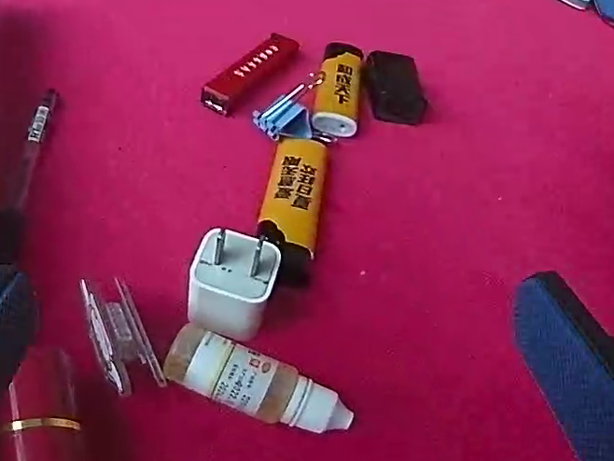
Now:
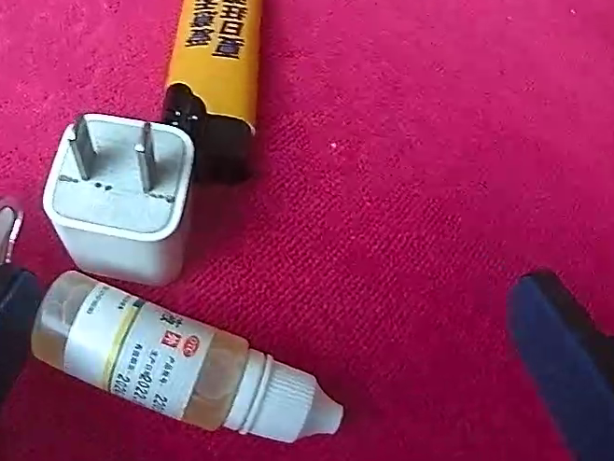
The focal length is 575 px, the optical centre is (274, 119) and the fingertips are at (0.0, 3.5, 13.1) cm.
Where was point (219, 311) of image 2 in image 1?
[283, 355]
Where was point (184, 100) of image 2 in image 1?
[270, 231]
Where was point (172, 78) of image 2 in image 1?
[262, 217]
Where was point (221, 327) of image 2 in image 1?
[283, 361]
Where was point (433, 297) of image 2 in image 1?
[421, 365]
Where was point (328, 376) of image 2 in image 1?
[347, 396]
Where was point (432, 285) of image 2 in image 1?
[421, 358]
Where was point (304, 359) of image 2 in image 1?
[332, 385]
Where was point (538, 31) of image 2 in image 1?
[524, 207]
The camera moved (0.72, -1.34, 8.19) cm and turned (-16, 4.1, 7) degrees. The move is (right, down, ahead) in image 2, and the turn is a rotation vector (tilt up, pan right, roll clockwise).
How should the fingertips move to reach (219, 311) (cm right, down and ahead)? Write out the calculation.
Same point in image 1: (283, 355)
Lens distortion: too large to triangulate
Depth: about 12.0 cm
Right of the camera: about -1.2 cm
Down from the camera: about 4.2 cm
From the fingertips = (right, down, depth) - fingertips = (-1.2, 4.2, 12.0) - (0.0, 3.5, 13.1) = (-1.2, 0.7, -1.1) cm
Between the fingers? yes
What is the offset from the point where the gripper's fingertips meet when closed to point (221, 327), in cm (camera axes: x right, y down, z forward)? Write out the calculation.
Same point in image 1: (283, 361)
Lens distortion: too large to triangulate
Depth: about 11.8 cm
Right of the camera: about -1.1 cm
Down from the camera: about 4.5 cm
From the fingertips = (right, down, depth) - fingertips = (-1.1, 4.5, 11.8) - (0.0, 3.5, 13.1) = (-1.1, 1.0, -1.3) cm
Between the fingers? yes
